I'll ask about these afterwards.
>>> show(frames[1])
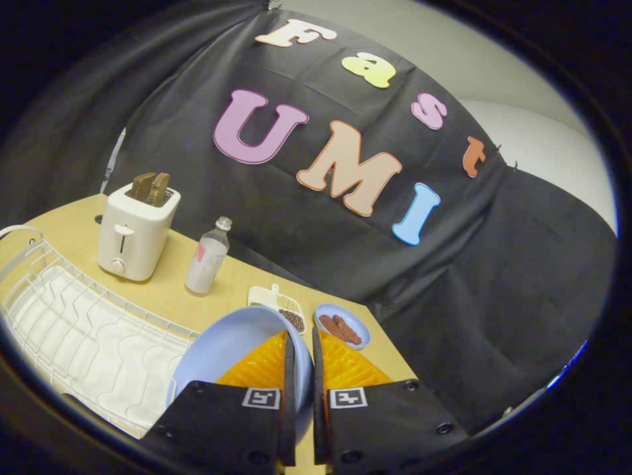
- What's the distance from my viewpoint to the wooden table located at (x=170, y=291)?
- 13.7 inches
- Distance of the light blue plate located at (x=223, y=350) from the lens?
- 7.4 inches
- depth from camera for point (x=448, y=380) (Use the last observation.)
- 24.8 inches
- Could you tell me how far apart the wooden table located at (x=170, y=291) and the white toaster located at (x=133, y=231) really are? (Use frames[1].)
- 6.6 inches
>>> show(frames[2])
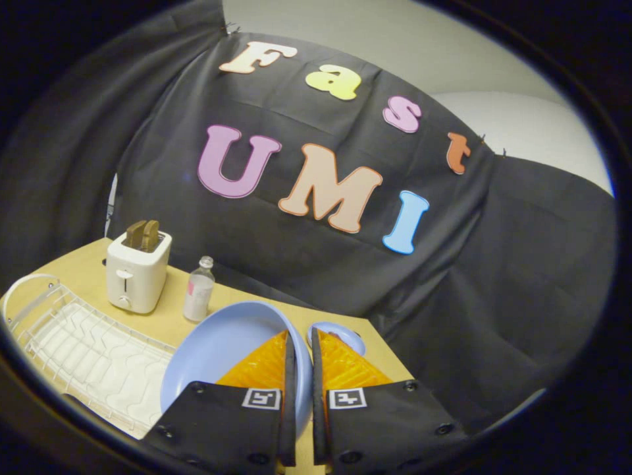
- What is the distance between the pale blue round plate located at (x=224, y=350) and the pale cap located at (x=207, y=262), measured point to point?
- 10.3 inches
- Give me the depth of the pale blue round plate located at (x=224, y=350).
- 7.2 inches
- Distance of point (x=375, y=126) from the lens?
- 29.5 inches
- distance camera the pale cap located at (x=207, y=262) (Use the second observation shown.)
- 15.7 inches
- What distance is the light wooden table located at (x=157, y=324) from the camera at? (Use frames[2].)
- 13.8 inches
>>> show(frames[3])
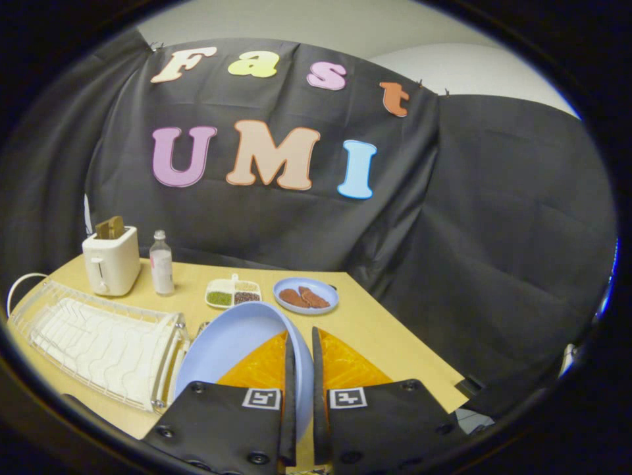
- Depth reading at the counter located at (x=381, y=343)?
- 17.7 inches
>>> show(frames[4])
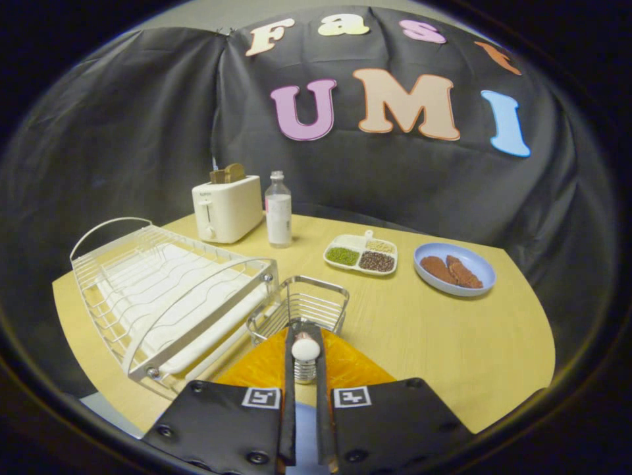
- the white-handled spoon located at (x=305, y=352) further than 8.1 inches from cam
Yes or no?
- No
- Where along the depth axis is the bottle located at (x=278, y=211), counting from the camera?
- 18.0 inches
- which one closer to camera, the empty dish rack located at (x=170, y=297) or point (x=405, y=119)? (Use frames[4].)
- The empty dish rack located at (x=170, y=297)
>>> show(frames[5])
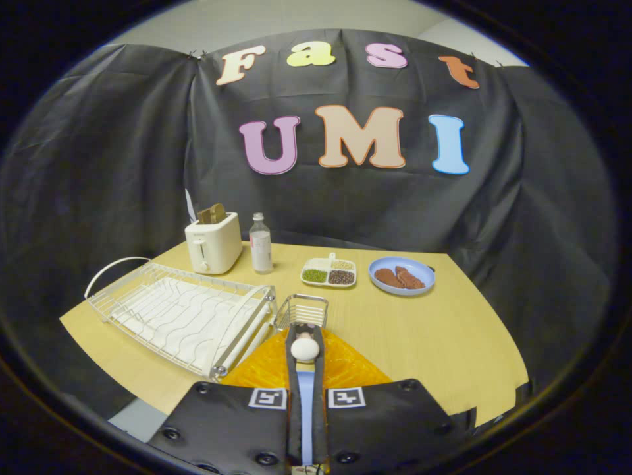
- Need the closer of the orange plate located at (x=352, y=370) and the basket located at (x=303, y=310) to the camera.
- The orange plate
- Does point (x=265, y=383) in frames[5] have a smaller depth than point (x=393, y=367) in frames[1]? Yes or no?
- Yes
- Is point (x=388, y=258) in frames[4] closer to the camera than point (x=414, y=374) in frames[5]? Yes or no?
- No
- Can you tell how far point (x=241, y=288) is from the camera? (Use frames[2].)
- 30.9 inches
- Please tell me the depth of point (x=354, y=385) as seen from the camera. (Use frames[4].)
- 2.8 inches
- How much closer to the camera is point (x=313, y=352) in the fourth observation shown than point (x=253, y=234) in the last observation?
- 18.3 inches
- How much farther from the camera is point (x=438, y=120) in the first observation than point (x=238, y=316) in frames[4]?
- 18.3 inches
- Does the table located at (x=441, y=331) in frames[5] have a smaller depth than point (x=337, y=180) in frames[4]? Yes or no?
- Yes
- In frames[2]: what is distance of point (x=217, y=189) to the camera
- 27.1 inches
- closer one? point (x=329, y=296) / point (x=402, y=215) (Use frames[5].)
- Point (x=329, y=296)
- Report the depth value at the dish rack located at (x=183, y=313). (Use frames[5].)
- 15.9 inches
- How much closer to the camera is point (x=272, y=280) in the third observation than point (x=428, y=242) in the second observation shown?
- 7.4 inches
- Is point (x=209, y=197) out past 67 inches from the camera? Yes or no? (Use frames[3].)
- No
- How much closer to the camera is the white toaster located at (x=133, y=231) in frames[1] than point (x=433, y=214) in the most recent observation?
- 19.9 inches
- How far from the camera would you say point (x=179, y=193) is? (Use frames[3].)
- 27.5 inches
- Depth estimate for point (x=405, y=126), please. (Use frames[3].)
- 34.4 inches
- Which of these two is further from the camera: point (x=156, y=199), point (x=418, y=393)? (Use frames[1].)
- Point (x=156, y=199)
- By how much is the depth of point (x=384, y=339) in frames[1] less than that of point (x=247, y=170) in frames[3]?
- 5.8 inches
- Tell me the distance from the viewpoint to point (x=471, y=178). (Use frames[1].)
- 33.5 inches
